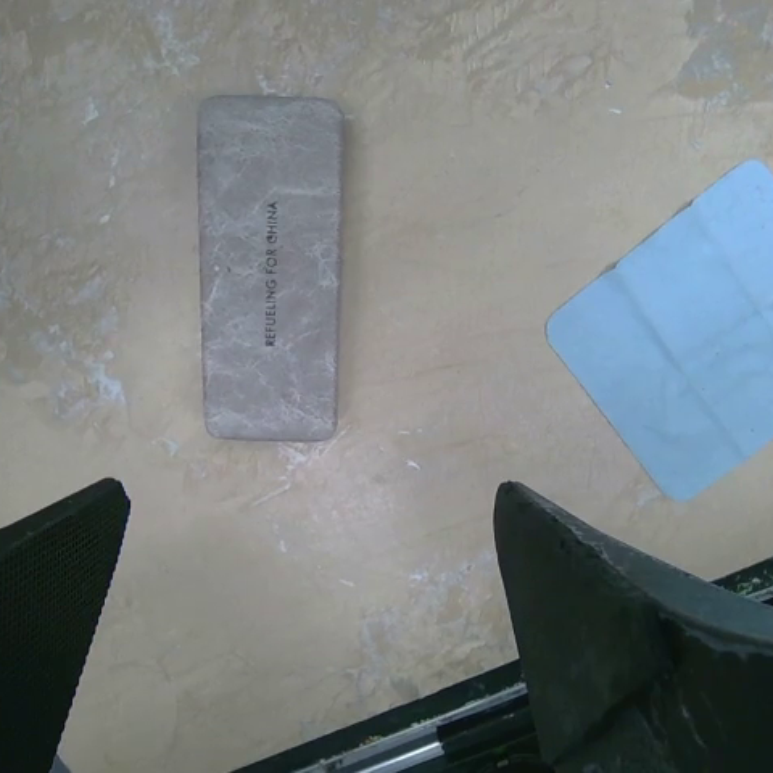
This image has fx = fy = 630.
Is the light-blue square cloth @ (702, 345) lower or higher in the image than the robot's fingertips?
The light-blue square cloth @ (702, 345) is higher in the image.
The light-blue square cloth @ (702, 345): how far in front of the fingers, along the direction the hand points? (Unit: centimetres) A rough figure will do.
16 centimetres or so.
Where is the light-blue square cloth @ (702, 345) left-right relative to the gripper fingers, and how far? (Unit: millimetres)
I'd say 203 millimetres to the right.
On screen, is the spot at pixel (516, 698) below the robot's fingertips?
Yes.
